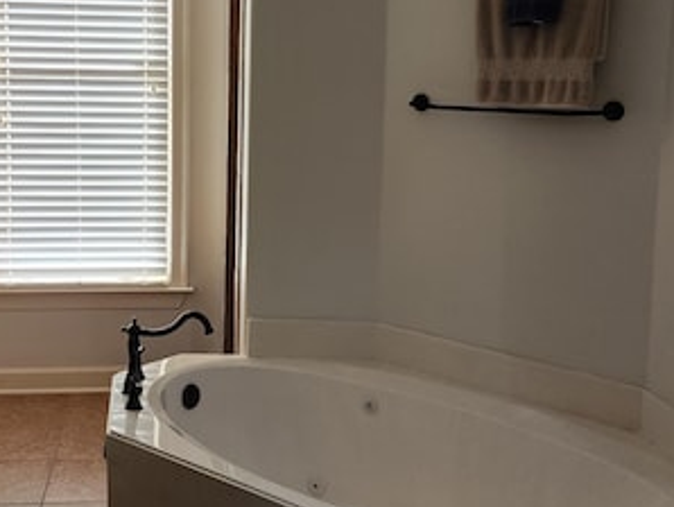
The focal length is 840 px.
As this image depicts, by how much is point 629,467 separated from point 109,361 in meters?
2.36

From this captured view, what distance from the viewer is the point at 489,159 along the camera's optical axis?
100 inches

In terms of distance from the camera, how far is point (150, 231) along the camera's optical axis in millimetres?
3689

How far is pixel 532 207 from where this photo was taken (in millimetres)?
2491

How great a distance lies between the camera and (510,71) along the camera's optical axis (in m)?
2.37

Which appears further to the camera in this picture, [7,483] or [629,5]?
[7,483]

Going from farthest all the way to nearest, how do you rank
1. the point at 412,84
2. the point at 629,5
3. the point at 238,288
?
1. the point at 238,288
2. the point at 412,84
3. the point at 629,5

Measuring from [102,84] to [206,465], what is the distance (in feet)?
6.53

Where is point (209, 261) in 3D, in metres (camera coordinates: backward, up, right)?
(-3.78, -0.03, -0.59)

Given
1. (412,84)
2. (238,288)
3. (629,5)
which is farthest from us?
(238,288)

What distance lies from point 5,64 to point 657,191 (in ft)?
8.48

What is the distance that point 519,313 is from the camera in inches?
101

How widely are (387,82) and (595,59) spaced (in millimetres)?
680

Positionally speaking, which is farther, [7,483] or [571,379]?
[7,483]

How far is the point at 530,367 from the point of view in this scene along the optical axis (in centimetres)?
257

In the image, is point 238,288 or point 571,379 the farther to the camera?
point 238,288

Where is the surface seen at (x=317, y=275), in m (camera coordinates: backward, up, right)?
(-2.78, -0.06, -0.07)

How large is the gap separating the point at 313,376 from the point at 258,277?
36 cm

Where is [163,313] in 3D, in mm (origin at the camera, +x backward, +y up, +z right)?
(-3773, -267, -790)

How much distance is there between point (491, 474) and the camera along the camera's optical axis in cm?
248

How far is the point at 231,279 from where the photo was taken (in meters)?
3.39

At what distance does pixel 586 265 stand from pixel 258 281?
0.99m

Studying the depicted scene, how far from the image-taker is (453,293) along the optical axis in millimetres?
2682
